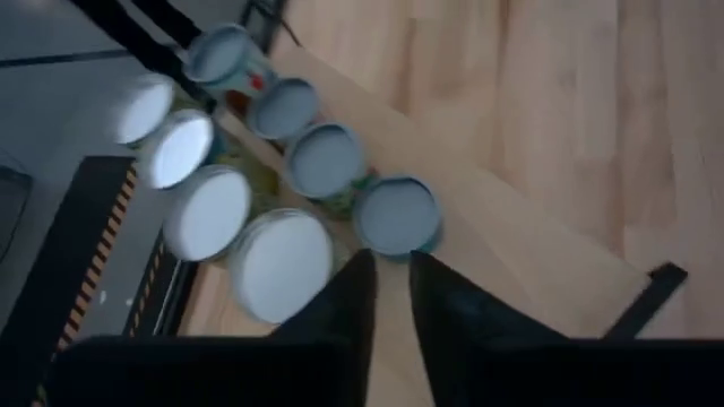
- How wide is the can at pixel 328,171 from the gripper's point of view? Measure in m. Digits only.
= 0.067
